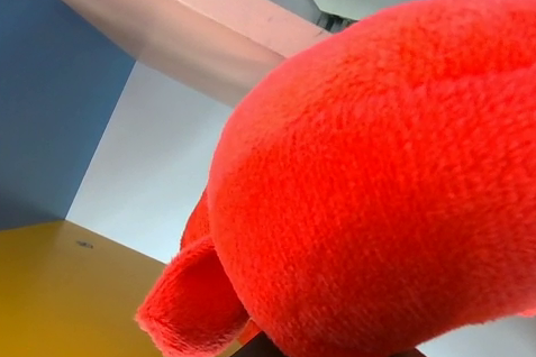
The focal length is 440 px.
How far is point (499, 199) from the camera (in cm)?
6.3
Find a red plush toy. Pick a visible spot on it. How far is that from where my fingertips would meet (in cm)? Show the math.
Where the fingertips would meet: pixel (333, 287), depth ≈ 14.9 cm
Red plush toy: pixel (465, 159), depth ≈ 6.1 cm
Ahead = object depth - fingertip depth = 6.1 - 14.9 = -8.8 cm
Right of the fingertips ≈ 1.8 cm
Down from the fingertips ≈ -2.9 cm
Distance = √(ahead² + right² + down²) = √((-8.8)² + 1.8² + (-2.9)²) = 9.4 cm
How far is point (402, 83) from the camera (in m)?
0.061
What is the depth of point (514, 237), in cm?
6.5
